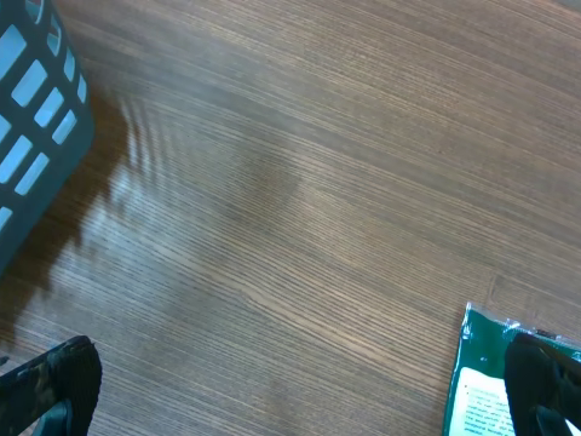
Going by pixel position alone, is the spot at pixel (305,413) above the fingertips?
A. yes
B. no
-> B
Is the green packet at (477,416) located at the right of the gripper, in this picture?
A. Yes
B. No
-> A
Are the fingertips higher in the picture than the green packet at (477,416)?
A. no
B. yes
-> B
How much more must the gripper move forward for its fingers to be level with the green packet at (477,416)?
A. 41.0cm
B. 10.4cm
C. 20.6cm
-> B
